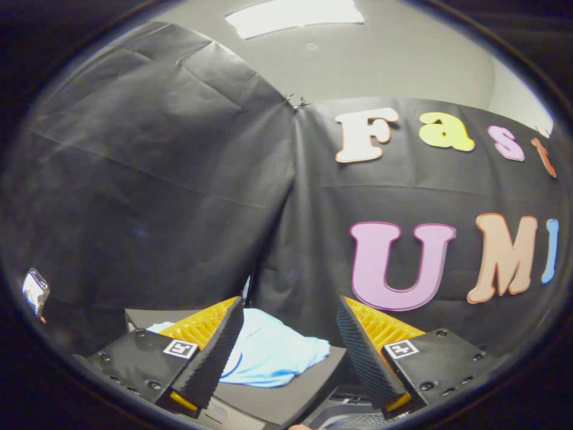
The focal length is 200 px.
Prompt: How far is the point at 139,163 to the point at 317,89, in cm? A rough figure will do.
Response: approximately 93 cm

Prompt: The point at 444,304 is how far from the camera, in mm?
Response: approximately 338 mm

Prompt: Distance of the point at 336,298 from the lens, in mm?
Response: approximately 517 mm

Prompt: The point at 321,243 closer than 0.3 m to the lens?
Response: no

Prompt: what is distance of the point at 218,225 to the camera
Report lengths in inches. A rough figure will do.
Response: approximately 19 in

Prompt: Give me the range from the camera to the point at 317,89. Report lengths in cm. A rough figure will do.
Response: approximately 82 cm

